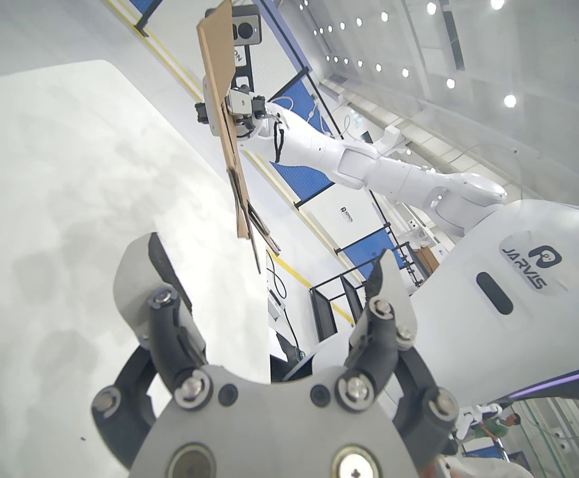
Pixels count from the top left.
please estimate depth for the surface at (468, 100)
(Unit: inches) 140.3 inches
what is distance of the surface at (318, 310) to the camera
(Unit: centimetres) 218.4 centimetres
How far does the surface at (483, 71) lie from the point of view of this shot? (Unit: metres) 3.014 metres
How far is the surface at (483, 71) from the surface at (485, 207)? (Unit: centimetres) 463.9 centimetres
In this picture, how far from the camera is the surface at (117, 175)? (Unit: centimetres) 34.3 centimetres
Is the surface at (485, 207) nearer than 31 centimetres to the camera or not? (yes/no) no
